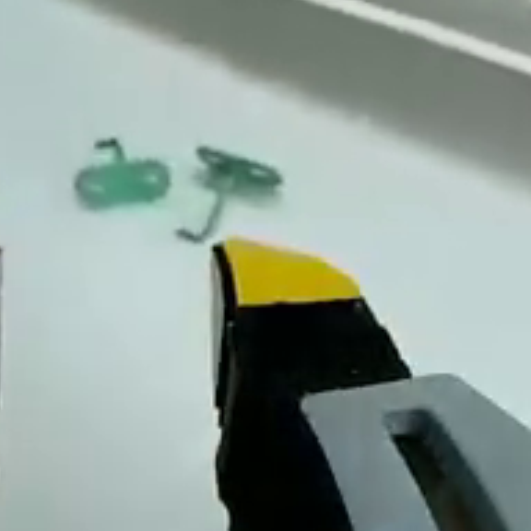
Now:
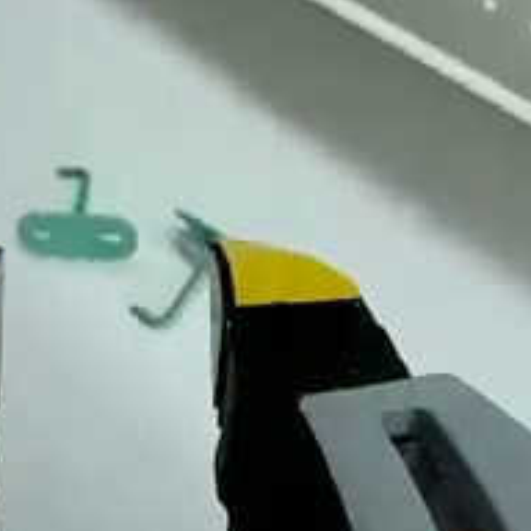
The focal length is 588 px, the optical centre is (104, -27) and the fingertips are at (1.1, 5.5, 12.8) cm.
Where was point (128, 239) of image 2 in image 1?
[163, 179]
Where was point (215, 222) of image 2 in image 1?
[235, 152]
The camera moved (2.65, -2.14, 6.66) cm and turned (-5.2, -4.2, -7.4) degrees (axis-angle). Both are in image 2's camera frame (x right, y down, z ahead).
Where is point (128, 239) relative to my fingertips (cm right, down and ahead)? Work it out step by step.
Same point in image 1: (163, 179)
Lens distortion: too large to triangulate
Depth by eye ~ 19.5 cm
Right of the camera ~ 0.9 cm
Down from the camera ~ 9.5 cm
Offset = (right, down, depth) - fingertips = (0.9, 9.5, 19.5) - (1.1, 5.5, 12.8) = (-0.2, 4.0, 6.7) cm
Between the fingers? no
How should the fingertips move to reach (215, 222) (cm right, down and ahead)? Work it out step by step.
Same point in image 1: (235, 152)
Lens distortion: significant, but it mostly cancels in the depth
With the camera's turn undone = (235, 152) rotated by (5.2, 4.2, 7.4) degrees = (256, 116)
Disparity in y = 116 - 222 = -106 px
Pixels from centre = 116 - (-27) = 143 px
Depth = (focal length * move down - pixels from centre * move ahead) / disparity = (588 * (-2.14) - 143 * 6.66) / (-106) = (-1258.32 - 952.38) / (-106) = -2210.7 / (-106) = 20.9 cm
Right of the camera ~ 4.3 cm
Down from the camera ~ 9.5 cm
Offset = (right, down, depth) - fingertips = (4.3, 9.5, 20.9) - (1.1, 5.5, 12.8) = (3.2, 4.0, 8.1) cm
Between the fingers? no
